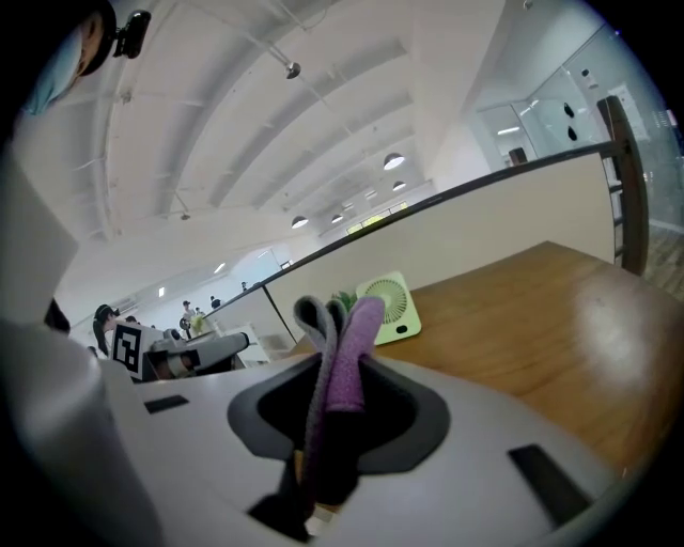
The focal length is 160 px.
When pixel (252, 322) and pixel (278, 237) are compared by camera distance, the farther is pixel (278, 237).
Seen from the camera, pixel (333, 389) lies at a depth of 0.08 m.
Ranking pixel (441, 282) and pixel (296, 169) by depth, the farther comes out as pixel (296, 169).
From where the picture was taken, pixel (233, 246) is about 3.88 m away.
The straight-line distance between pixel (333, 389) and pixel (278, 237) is 5.60 m.
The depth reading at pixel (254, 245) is 4.45 m.
